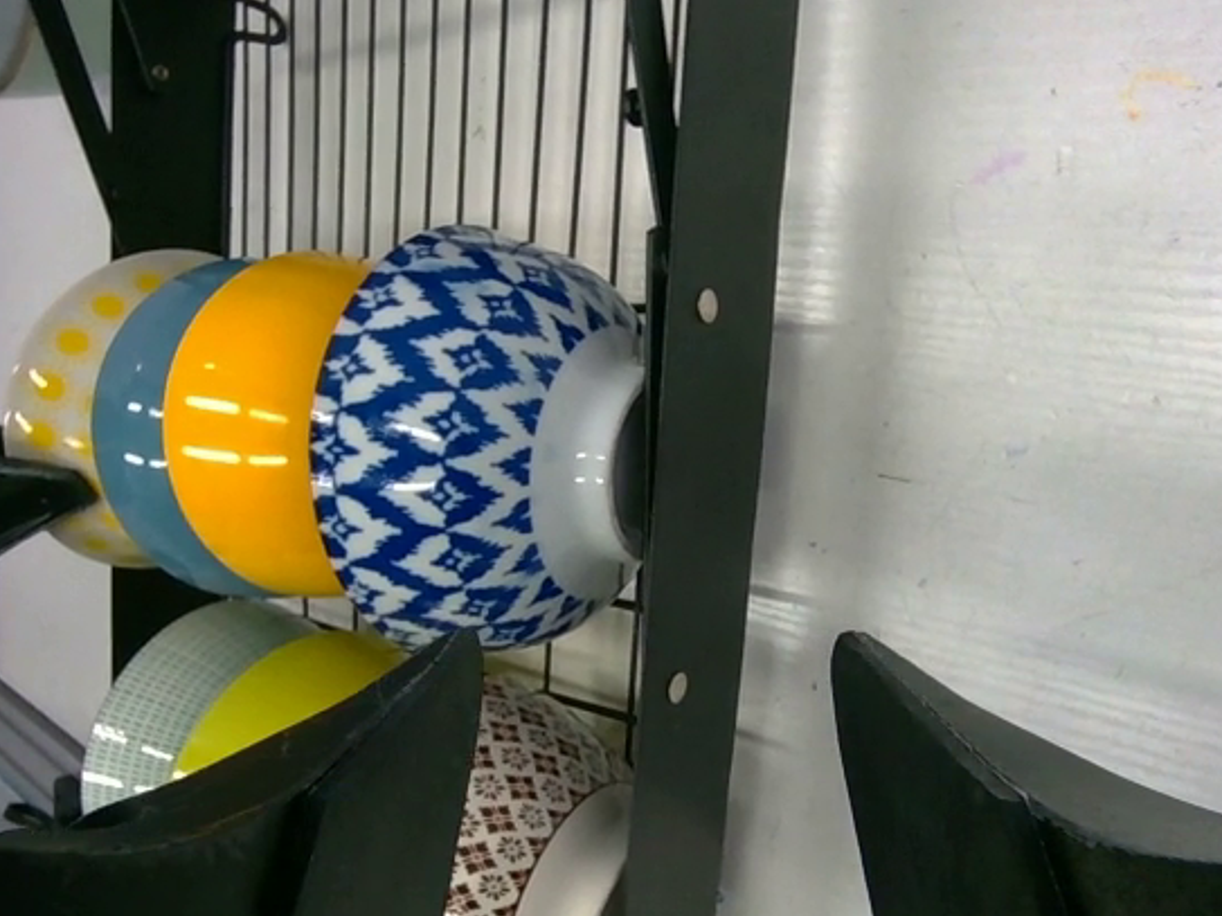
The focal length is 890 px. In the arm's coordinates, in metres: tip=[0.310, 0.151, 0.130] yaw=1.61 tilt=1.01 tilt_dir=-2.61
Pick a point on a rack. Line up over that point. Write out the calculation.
Rack: pixel (592, 124)
Where the gripper would land: (906, 600)
Gap right in the picture ≈ -0.099 m
Gap up in the picture ≈ 0.148 m
Picture right, in the arm's axes = (cos(yaw), sin(yaw)) = (cos(1.61), sin(1.61)) = (-0.039, 0.999)
Picture up, in the arm's axes = (-sin(yaw), cos(yaw)) = (-0.999, -0.039)
Move = gap right · picture right + gap up · picture up = -0.099 · (-0.039, 0.999) + 0.148 · (-0.999, -0.039) = (-0.144, -0.105) m
Goal = tip + move = (0.310, 0.151) + (-0.144, -0.105) = (0.166, 0.046) m
Length of the move = √((-0.144)² + (-0.105)²) = 0.178 m
Lined up to begin with (within 0.02 m)? 0.178 ≥ 0.02, so no
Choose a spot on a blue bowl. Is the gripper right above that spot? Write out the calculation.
Blue bowl: pixel (129, 442)
Where the gripper would land: (906, 600)
Gap right in the picture ≈ -0.171 m
Gap up in the picture ≈ 0.044 m
Picture right, in the arm's axes = (cos(yaw), sin(yaw)) = (cos(1.61), sin(1.61)) = (-0.039, 0.999)
Picture up, in the arm's axes = (-sin(yaw), cos(yaw)) = (-0.999, -0.039)
Move = gap right · picture right + gap up · picture up = -0.171 · (-0.039, 0.999) + 0.044 · (-0.999, -0.039) = (-0.037, -0.173) m
Goal = tip + move = (0.310, 0.151) + (-0.037, -0.173) = (0.273, -0.022) m
Length of the move = √((-0.037)² + (-0.173)²) = 0.177 m
Lined up (within 0.02 m)? 0.177 ≥ 0.02, so no
